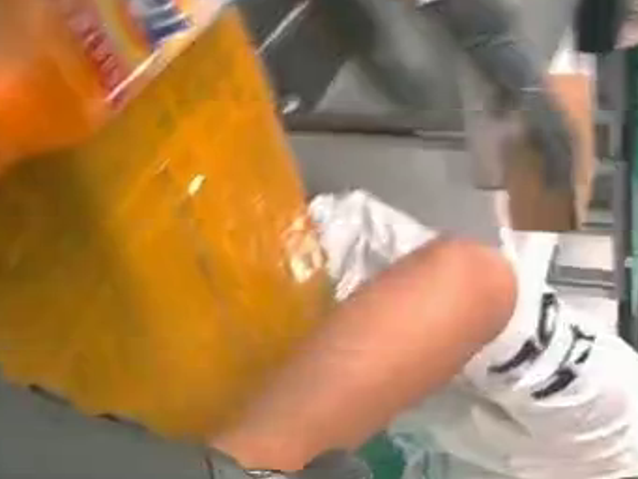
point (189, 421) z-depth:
571 millimeters
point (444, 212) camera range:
1349 millimeters
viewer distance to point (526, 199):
1373 millimeters
